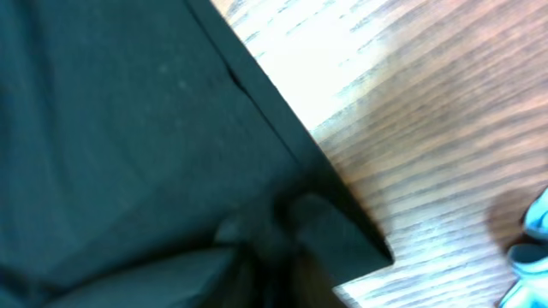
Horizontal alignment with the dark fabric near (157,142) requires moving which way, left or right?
left
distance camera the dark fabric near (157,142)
18.7 cm
